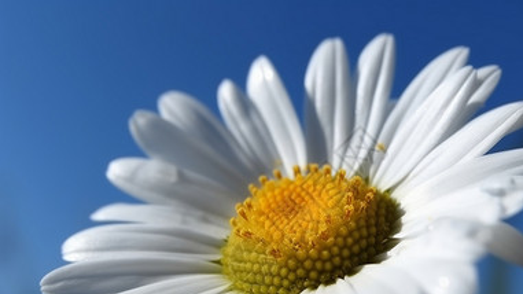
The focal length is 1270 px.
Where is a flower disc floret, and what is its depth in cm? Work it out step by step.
Pixel: (306, 232)
Opposite edges: (221, 261), (394, 201)
Span in the image = sqrt((394 - 221)**2 + (261 - 201)**2) = 183 px
Actual span ~ 1.5 cm
Distance from the camera = focal length * actual span / span in the image = 1270 * 1.5 / 183 = 10.4 cm
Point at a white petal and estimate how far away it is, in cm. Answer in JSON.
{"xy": [490, 169], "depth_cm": 9.5}
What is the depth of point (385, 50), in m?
0.118
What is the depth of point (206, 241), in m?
0.115
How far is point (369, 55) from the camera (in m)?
0.119
